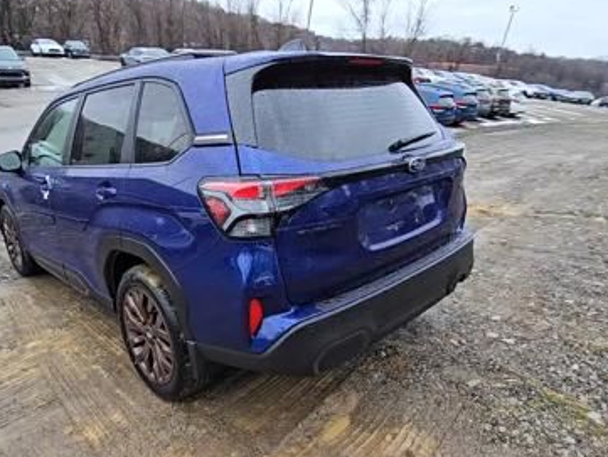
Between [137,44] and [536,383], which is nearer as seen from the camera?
[536,383]

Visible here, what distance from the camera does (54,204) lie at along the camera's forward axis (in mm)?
3397

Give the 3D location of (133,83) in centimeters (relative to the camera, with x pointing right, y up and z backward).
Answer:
(-96, 82, -283)

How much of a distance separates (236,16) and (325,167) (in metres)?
60.8

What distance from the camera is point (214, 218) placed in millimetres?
2166

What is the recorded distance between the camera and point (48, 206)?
3.51 metres

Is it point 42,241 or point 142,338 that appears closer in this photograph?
point 142,338

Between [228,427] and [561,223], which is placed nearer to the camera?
[228,427]

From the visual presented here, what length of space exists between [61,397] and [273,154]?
194cm

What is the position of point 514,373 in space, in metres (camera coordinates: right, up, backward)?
(1.24, -0.87, -3.16)

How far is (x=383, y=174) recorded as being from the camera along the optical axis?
8.04ft

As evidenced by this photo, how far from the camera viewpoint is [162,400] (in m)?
2.79

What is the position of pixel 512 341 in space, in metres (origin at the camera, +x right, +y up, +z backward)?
(1.38, -0.76, -3.55)

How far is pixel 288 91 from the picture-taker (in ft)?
7.88

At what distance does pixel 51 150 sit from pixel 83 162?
2.14ft

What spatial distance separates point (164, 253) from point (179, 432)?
37.3 inches

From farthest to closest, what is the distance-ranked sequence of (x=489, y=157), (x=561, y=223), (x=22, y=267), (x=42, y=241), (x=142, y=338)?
(x=489, y=157), (x=561, y=223), (x=22, y=267), (x=42, y=241), (x=142, y=338)

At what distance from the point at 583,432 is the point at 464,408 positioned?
1.82 feet

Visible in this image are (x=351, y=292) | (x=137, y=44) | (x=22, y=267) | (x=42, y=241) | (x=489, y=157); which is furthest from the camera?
(x=137, y=44)

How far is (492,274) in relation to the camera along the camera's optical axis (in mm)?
4753

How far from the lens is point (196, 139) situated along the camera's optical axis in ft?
7.62

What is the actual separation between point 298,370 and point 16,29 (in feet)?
196

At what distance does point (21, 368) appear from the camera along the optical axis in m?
3.11
